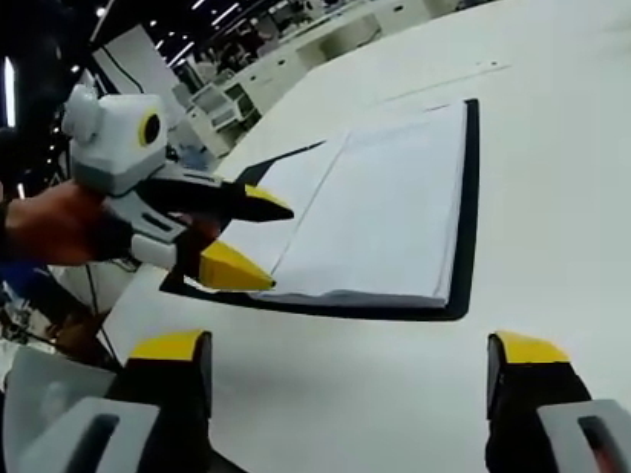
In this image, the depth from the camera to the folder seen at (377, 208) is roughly 12.6 inches.
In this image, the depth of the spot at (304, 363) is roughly 9.9 inches.
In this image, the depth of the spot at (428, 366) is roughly 7.6 inches.
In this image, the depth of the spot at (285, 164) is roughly 22.2 inches.
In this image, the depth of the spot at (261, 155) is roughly 27.1 inches.
